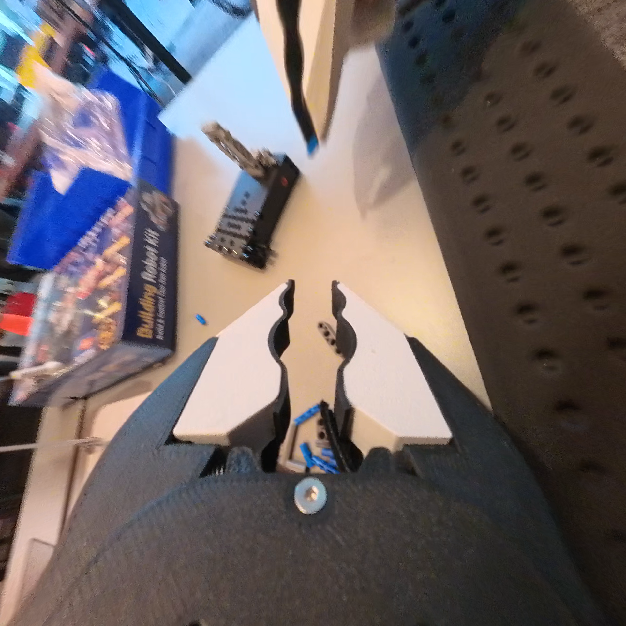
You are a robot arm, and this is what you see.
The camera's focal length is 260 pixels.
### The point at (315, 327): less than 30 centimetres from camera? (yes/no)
yes

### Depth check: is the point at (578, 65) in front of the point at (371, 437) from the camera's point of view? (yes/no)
no

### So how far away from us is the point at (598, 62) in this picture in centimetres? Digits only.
13.1

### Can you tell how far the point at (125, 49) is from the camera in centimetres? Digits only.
283.1

